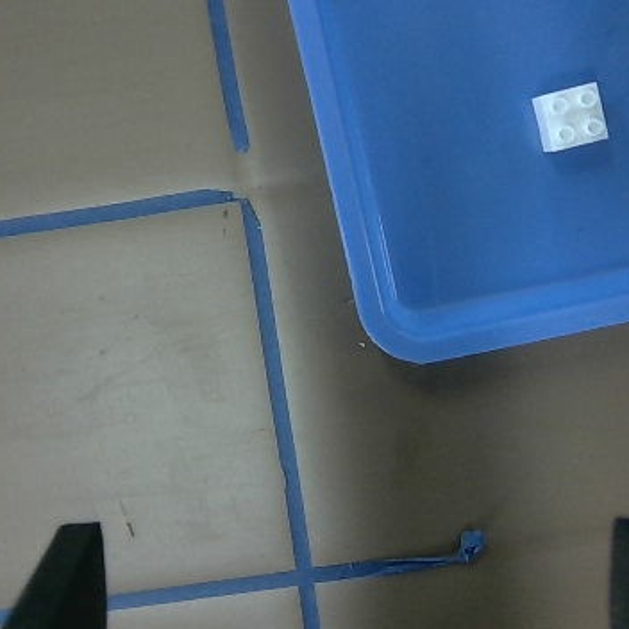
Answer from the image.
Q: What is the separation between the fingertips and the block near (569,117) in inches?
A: 13.9
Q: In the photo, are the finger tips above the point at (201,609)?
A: yes
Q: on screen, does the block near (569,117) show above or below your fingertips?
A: above
